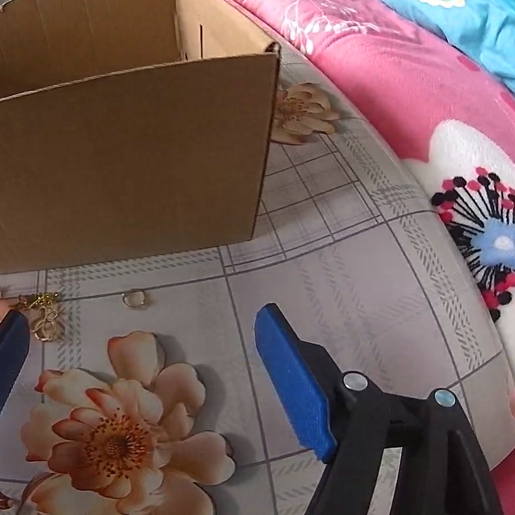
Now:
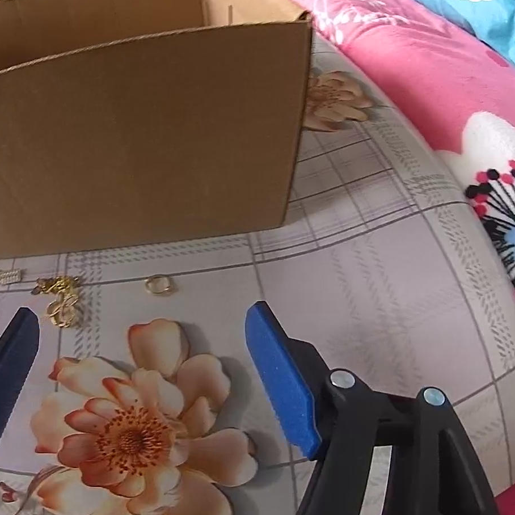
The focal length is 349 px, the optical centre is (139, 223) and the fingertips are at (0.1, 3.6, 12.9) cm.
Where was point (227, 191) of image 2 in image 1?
[198, 210]
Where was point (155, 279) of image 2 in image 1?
[131, 293]
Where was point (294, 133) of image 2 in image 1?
[261, 153]
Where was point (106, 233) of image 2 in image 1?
[84, 251]
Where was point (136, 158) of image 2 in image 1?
[111, 182]
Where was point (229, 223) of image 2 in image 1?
[201, 238]
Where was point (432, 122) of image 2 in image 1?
[400, 131]
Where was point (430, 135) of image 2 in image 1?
[397, 144]
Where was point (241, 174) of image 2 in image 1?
[211, 194]
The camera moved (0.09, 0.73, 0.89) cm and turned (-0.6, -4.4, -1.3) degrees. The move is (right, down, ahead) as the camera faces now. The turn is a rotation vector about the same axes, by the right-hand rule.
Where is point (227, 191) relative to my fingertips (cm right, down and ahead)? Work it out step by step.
Match in image 1: (198, 210)
Lens distortion: small
With the camera's turn undone = (198, 210) rotated by (0.6, 4.4, 1.3) degrees = (226, 208)
Shift in y = 208 - 191 = 17 px
Pixels from centre = 208 - 223 = -15 px
Depth = (focal length * move down - pixels from centre * move ahead) / shift = (349 * 0.73 - (-15) * 0.89) / 17 = (254.77 - (-13.35)) / 17 = 268.12 / 17 = 15.8 cm
Right of the camera = (x - centre x) * depth / focal length = (227 - 139) * 15.8 / 349 = 4.0 cm
Down from the camera = (y - centre y) * depth / focal length = (191 - 223) * 15.8 / 349 = -1.4 cm
Offset = (right, down, depth) - fingertips = (4.0, -1.4, 15.8) - (0.1, 3.6, 12.9) = (3.9, -5.0, 2.9) cm
Between the fingers? no
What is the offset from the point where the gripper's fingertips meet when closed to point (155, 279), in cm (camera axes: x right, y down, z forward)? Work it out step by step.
Match in image 1: (131, 293)
Lens distortion: too large to triangulate
Depth: about 17.6 cm
Right of the camera = (x - centre x) * depth / focal length = (155 - 139) * 17.6 / 349 = 0.8 cm
Down from the camera = (y - centre y) * depth / focal length = (279 - 223) * 17.6 / 349 = 2.8 cm
Offset = (right, down, depth) - fingertips = (0.8, 2.8, 17.6) - (0.1, 3.6, 12.9) = (0.7, -0.8, 4.7) cm
Between the fingers? no
